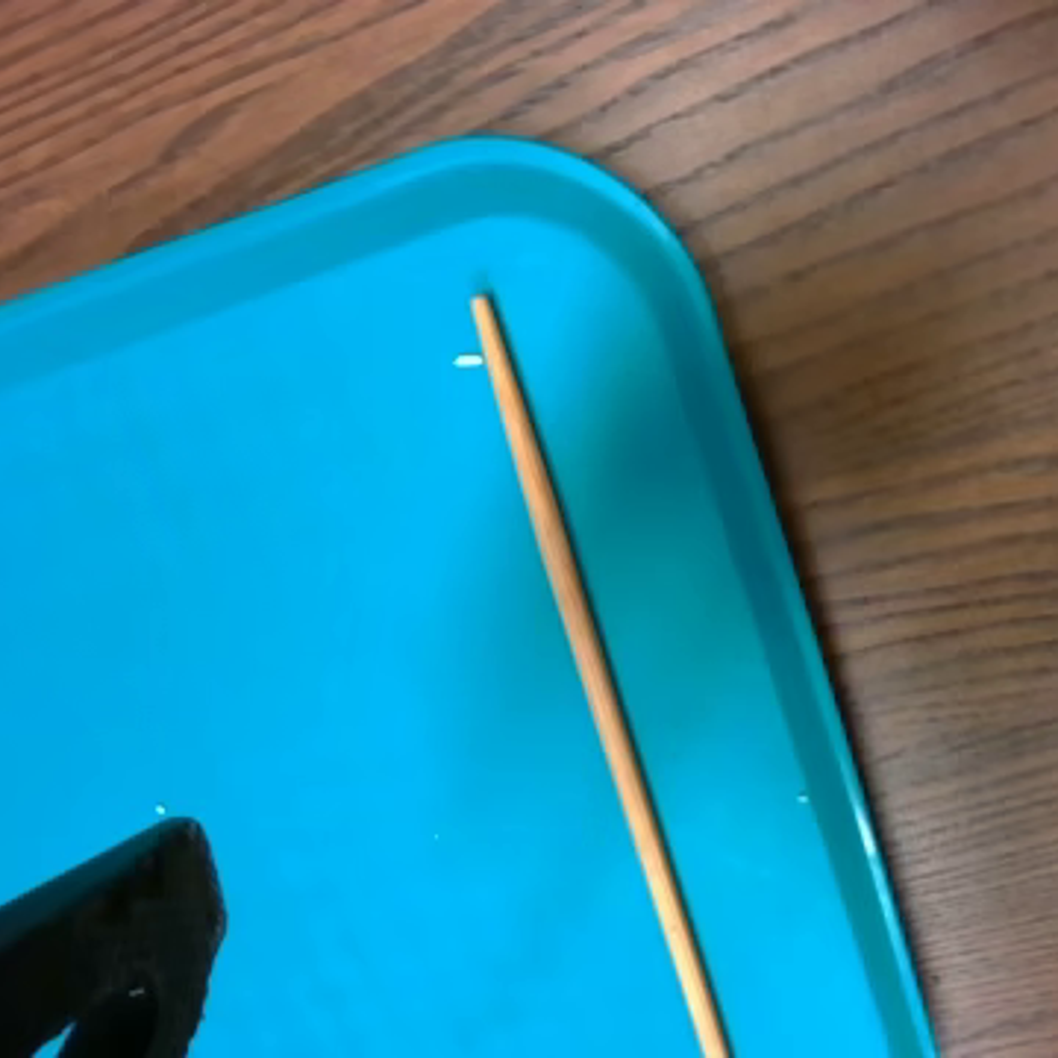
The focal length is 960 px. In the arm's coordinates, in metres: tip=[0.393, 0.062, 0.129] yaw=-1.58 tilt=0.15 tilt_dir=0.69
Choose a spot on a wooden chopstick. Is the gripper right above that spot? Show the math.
Wooden chopstick: pixel (521, 439)
Going straight down, the gripper lands at: (724, 501)
Offset right in the picture ~ -0.048 m
Offset up in the picture ~ 0.012 m
Picture right, in the arm's axes = (cos(yaw), sin(yaw)) = (cos(-1.58), sin(-1.58)) = (-0.009, -1.000)
Picture up, in the arm's axes = (-sin(yaw), cos(yaw)) = (1.000, -0.009)
Move = offset right * picture right + offset up * picture up = -0.048 * (-0.009, -1.000) + 0.012 * (1.000, -0.009) = (0.012, 0.048) m
New position = tip + move = (0.393, 0.062) + (0.012, 0.048) = (0.405, 0.110) m
Length of the move = sqrt(0.012**2 + 0.048**2) = 0.049 m
Lined up (within 0.02 m)? 0.049 >= 0.02, so no
